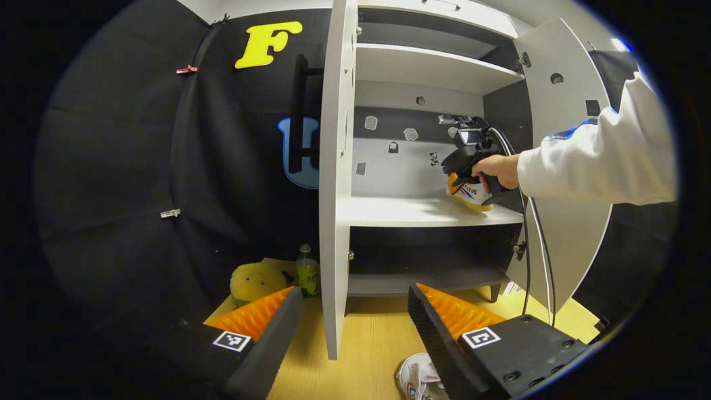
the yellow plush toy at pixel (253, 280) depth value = 52.2 centimetres
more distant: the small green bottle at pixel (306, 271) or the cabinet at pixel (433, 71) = The small green bottle
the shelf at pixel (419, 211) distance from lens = 52.4 centimetres
